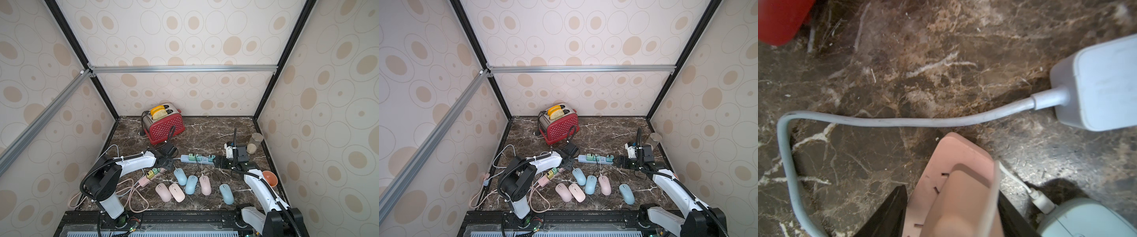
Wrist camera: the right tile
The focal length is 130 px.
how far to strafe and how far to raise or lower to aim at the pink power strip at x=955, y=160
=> 0.6 cm to the right / 2.6 cm up
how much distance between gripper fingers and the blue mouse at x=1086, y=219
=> About 9.0 cm
